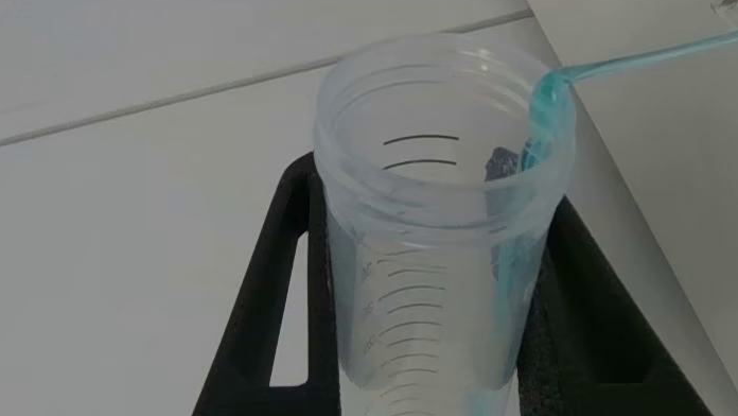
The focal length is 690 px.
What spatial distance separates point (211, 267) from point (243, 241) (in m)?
0.020

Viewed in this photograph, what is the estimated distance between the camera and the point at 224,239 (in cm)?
34.2

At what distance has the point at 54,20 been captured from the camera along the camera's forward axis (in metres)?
0.384

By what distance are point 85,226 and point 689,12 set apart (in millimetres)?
293

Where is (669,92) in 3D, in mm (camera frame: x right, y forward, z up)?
(141, 319, 54)

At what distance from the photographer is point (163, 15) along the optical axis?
15.42 inches

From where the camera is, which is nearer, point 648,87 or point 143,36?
point 648,87

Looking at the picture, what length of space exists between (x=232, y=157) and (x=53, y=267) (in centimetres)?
10.3

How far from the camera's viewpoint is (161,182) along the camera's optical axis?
35.1cm

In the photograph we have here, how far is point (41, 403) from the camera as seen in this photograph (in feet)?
0.997

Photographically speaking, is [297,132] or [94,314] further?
[297,132]

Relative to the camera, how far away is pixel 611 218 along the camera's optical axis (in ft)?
1.191

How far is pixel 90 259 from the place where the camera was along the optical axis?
0.332 meters

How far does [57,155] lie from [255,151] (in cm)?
10.1

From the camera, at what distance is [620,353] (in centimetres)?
8.6

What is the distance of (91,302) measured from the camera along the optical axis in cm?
32.4

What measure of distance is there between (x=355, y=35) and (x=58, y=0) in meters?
0.173

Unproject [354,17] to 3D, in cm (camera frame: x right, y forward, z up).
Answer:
(-0.8, 40.2, 11.2)

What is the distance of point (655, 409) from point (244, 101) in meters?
0.325

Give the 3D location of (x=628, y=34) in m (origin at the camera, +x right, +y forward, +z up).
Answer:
(0.122, 0.322, 0.082)
